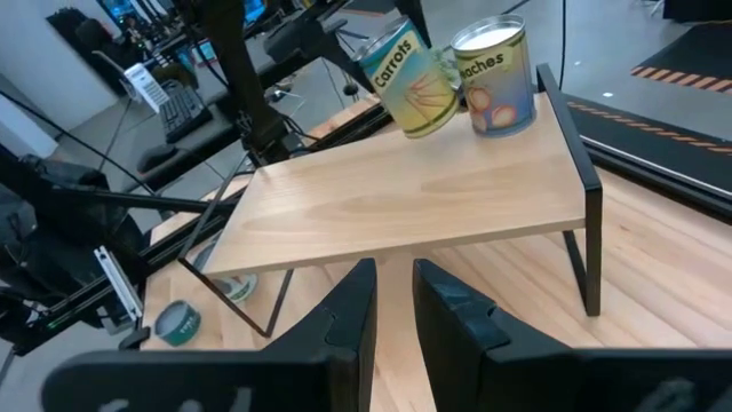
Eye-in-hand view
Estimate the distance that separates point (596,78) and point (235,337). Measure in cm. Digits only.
226.3
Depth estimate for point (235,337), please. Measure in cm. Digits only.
53.9
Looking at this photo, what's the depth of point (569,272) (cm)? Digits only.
40.6
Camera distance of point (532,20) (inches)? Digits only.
111.3
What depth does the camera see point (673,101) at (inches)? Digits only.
65.5
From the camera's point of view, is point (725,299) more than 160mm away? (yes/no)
yes
